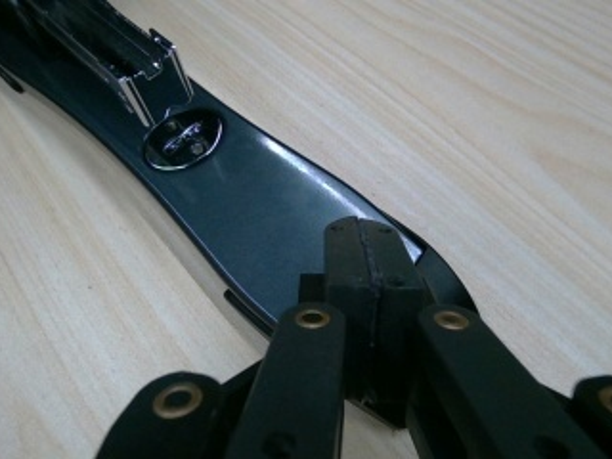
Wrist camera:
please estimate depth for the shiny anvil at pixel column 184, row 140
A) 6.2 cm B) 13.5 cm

B

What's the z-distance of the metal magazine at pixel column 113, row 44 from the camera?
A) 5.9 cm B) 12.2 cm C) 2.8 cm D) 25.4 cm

B

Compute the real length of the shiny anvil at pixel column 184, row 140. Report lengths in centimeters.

2.7 cm

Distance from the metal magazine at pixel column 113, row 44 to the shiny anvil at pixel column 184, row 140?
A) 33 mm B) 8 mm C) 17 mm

A

